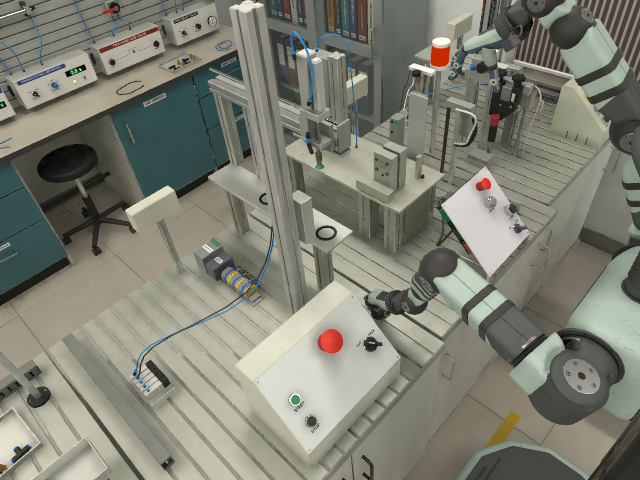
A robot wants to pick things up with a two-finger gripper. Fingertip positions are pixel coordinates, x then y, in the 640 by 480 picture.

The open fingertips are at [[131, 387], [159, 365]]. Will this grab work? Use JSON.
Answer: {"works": true}

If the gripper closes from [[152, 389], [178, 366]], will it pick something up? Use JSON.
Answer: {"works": false, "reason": "finger_hits_object"}

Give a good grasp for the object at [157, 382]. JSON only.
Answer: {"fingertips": [[137, 394], [166, 373]]}

